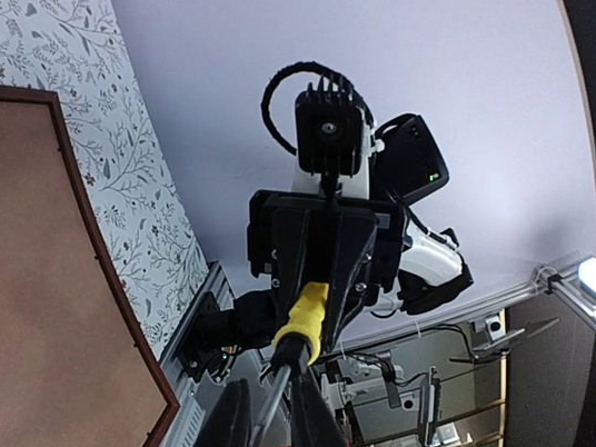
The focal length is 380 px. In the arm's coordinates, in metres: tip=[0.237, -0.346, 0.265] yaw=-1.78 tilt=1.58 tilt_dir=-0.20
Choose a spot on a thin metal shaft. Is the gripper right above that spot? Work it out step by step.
Thin metal shaft: pixel (265, 417)
Spot straight below the gripper: left of the image
Offset right in the image: about -0.012 m, ignoring height (the point only appears right of the landing spot because of the viewpoint)
Offset up in the image: about -0.016 m
Image right, in the arm's axes = (cos(yaw), sin(yaw)) = (cos(-1.78), sin(-1.78)) = (-0.208, -0.978)
Image up, in the arm's axes = (-sin(yaw), cos(yaw)) = (0.978, -0.208)
Move = offset right * image right + offset up * image up = -0.012 * (-0.208, -0.978) + (-0.016) * (0.978, -0.208) = (-0.013, 0.015) m
Goal = tip + move = (0.237, -0.346) + (-0.013, 0.015) = (0.224, -0.331) m
Distance to move = sqrt((-0.013)^2 + 0.015^2) = 0.01985 m
Lined up (within 0.02 m)? 0.01985 < 0.02, so yes
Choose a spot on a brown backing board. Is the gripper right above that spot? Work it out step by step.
Brown backing board: pixel (37, 384)
Spot straight below the gripper: left of the image
Offset right in the image: about 0.084 m
Offset up in the image: about 0.108 m
Image right, in the arm's axes = (cos(yaw), sin(yaw)) = (cos(-1.78), sin(-1.78)) = (-0.208, -0.978)
Image up, in the arm's axes = (-sin(yaw), cos(yaw)) = (0.978, -0.208)
Move = offset right * image right + offset up * image up = 0.084 * (-0.208, -0.978) + 0.108 * (0.978, -0.208) = (0.088, -0.105) m
Goal = tip + move = (0.237, -0.346) + (0.088, -0.105) = (0.325, -0.451) m
Distance to move = sqrt(0.088^2 + (-0.105)^2) = 0.137 m
Lined up (within 0.02 m)? 0.137 >= 0.02, so no
